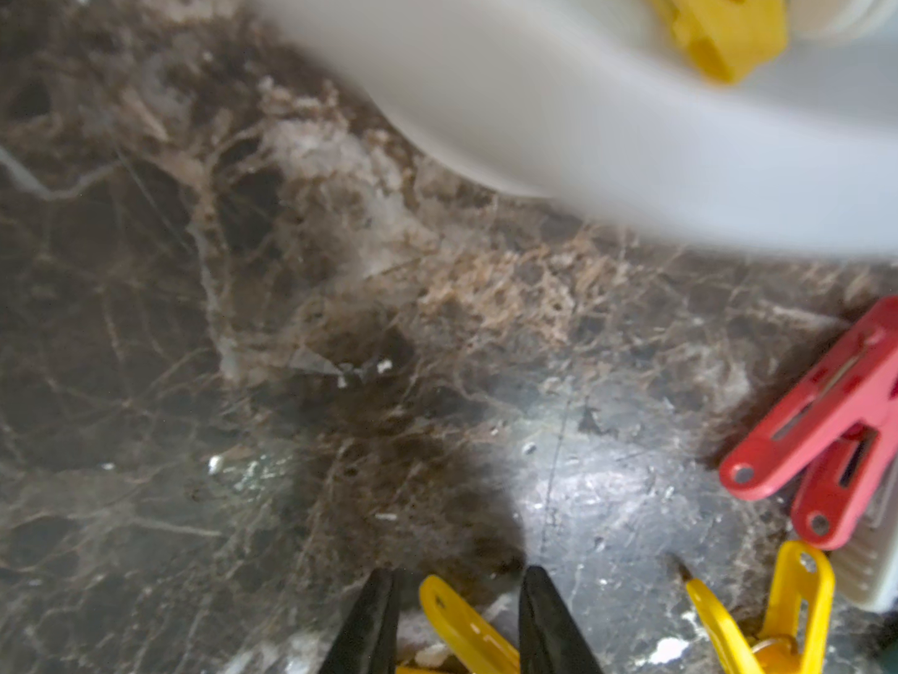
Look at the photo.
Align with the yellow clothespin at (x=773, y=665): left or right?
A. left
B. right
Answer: B
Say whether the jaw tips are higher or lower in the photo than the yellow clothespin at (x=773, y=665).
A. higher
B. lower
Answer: A
